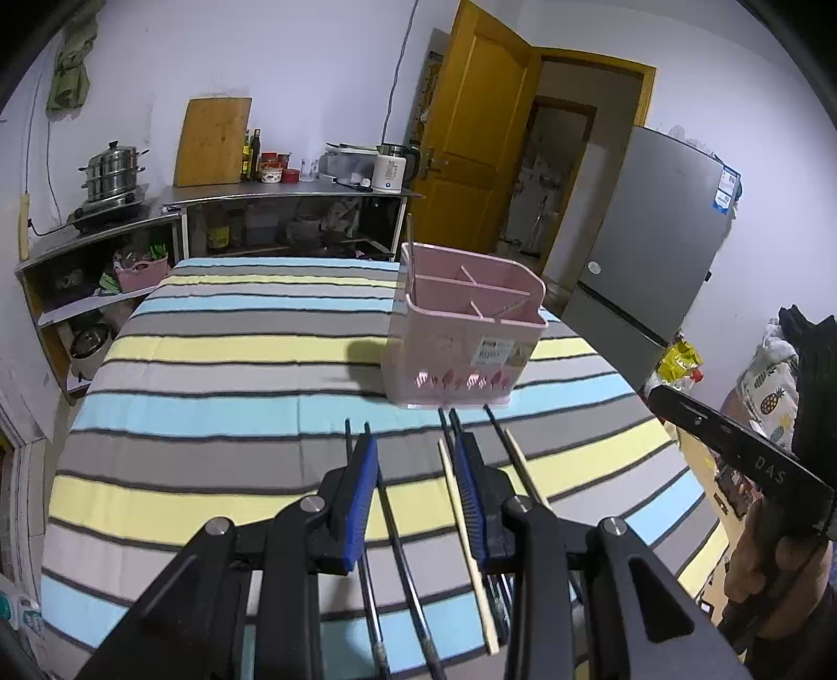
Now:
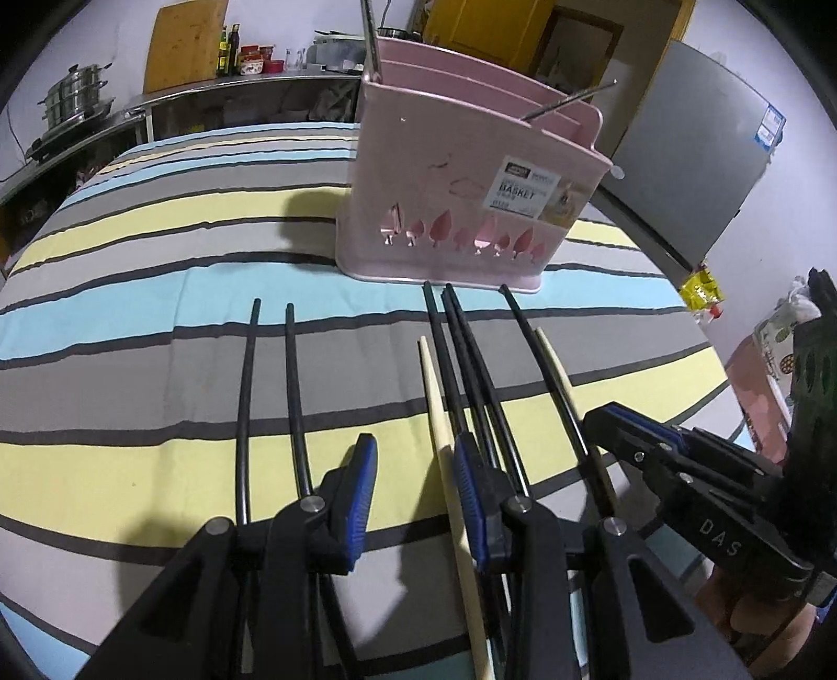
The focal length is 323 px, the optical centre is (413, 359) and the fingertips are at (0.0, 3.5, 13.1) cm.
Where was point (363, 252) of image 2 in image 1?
[405, 393]
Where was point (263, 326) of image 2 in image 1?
[353, 434]
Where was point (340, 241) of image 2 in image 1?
[388, 383]
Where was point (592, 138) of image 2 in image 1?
[538, 303]
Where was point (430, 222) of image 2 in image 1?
[441, 375]
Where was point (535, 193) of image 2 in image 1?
[500, 353]
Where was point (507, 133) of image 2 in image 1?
[482, 326]
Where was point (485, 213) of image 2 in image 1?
[472, 368]
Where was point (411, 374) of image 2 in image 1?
[435, 459]
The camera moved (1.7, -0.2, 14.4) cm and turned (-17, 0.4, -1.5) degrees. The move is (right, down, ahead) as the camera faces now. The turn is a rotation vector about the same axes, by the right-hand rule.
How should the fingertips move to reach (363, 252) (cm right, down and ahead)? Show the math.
Match in image 1: (405, 393)
Lens distortion: too large to triangulate
Depth by eye: about 17.3 cm
Right of the camera: about -2.8 cm
Down from the camera: about -6.0 cm
Offset = (right, down, depth) - fingertips = (-2.8, -6.0, 17.3) - (0.0, 3.5, 13.1) = (-2.8, -9.5, 4.2) cm
Between the fingers? no
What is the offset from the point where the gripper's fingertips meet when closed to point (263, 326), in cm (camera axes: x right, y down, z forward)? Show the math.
Match in image 1: (353, 434)
Lens distortion: too large to triangulate
Depth by eye: about 14.6 cm
Right of the camera: about -7.4 cm
Down from the camera: about -1.6 cm
Offset = (right, down, depth) - fingertips = (-7.4, -1.6, 14.6) - (0.0, 3.5, 13.1) = (-7.4, -5.1, 1.5) cm
Between the fingers? no
